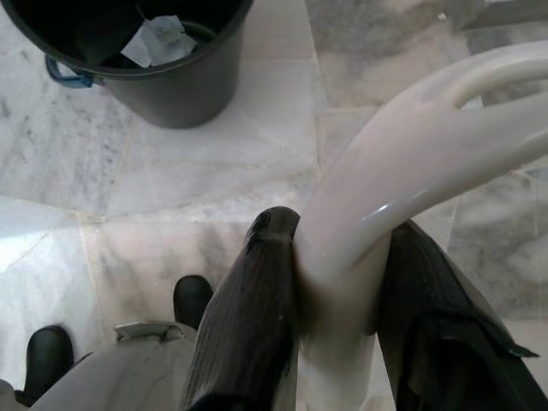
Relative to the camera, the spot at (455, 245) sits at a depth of 675 millimetres.
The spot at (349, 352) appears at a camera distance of 80 millimetres.
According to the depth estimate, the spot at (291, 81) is 676 millimetres from the camera.
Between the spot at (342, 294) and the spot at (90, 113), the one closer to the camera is the spot at (342, 294).
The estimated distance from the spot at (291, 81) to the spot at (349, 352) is 654 millimetres.
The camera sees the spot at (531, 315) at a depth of 677 millimetres.
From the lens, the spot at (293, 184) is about 655 millimetres away.
